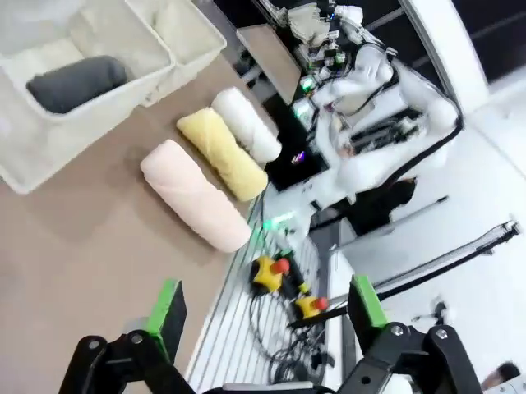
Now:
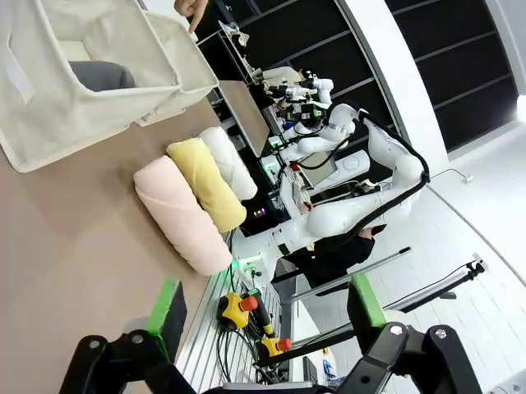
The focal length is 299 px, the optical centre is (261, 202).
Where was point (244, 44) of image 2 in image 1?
out of view
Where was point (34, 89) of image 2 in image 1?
[10, 123]
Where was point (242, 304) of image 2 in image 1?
[273, 267]
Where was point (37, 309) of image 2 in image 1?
[56, 321]
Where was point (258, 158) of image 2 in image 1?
[289, 105]
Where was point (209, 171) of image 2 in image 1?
[223, 142]
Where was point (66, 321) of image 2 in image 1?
[84, 326]
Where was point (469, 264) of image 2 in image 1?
[505, 225]
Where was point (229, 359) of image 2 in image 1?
[262, 324]
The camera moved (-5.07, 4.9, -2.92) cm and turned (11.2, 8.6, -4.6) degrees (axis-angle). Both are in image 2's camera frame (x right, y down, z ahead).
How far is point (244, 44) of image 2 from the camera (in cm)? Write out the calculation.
Match in image 1: out of view, so can't triangulate
Depth by eye ≈ 388.0 cm
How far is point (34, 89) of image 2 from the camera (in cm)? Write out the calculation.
Match in image 1: (10, 123)
Lens distortion: too large to triangulate
Depth by eye ≈ 21.4 cm
